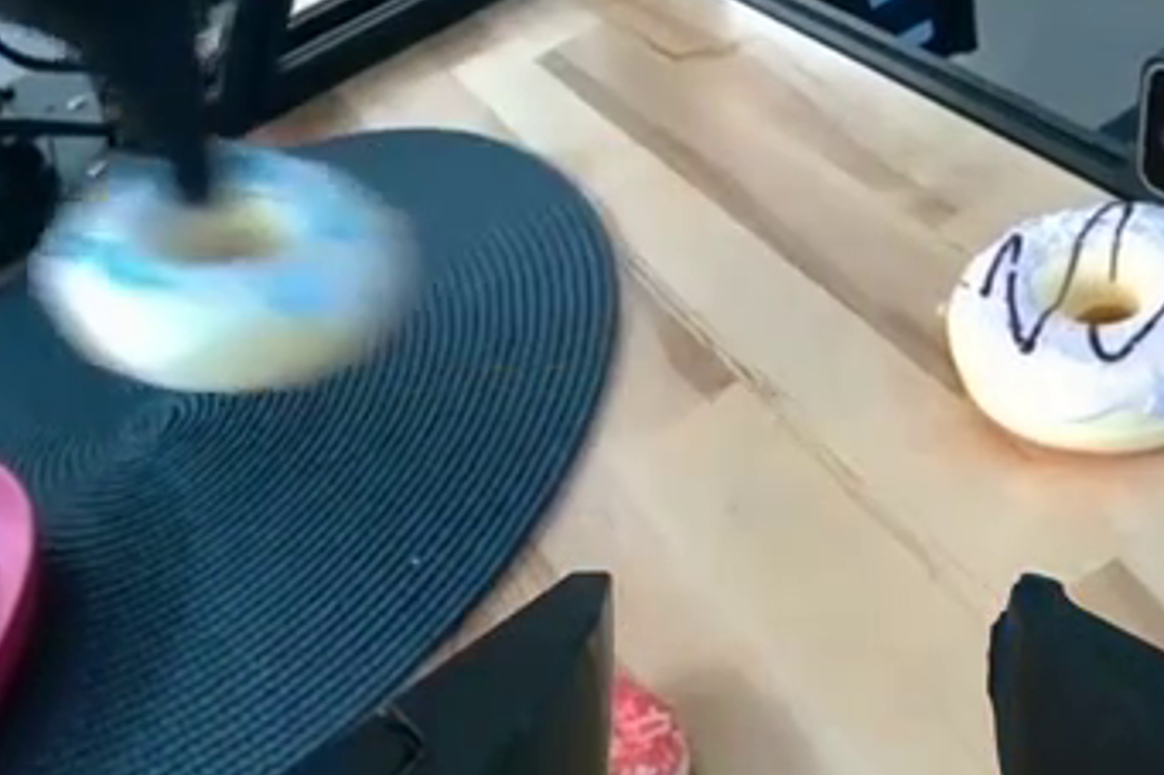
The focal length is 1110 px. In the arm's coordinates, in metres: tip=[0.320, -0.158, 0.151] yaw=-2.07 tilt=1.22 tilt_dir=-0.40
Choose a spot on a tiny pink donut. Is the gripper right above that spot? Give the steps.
Tiny pink donut: at (636, 759)
Where the gripper would land: below the image
Error right in the image: about -0.065 m
Error up in the image: about 0.073 m
Image right, in the arm's axes = (cos(yaw), sin(yaw)) = (cos(-2.07), sin(-2.07)) = (-0.479, -0.878)
Image up, in the arm's axes = (-sin(yaw), cos(yaw)) = (0.878, -0.479)
Move = error right * image right + error up * image up = -0.065 * (-0.479, -0.878) + 0.073 * (0.878, -0.479) = (0.095, 0.022) m
Goal = tip + move = (0.320, -0.158) + (0.095, 0.022) = (0.415, -0.136) m
Distance to move = sqrt(0.095^2 + 0.022^2) = 0.098 m
Lined up (within 0.02 m)? 0.098 >= 0.02, so no
